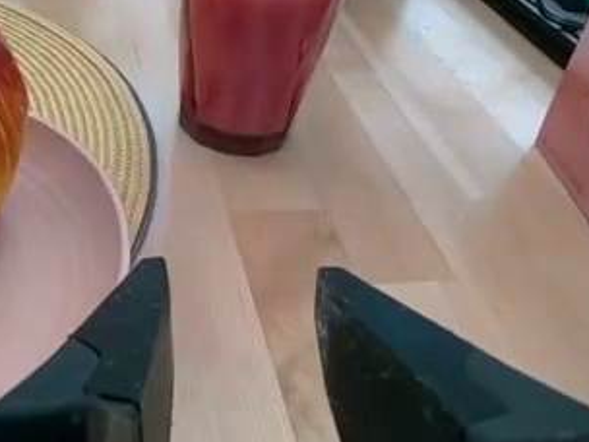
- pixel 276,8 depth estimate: 26.7 cm.
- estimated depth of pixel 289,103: 31.5 cm.
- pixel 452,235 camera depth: 31.3 cm.
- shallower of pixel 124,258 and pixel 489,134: Pixel 124,258.
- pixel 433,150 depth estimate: 36.8 cm.
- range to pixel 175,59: 38.3 cm.
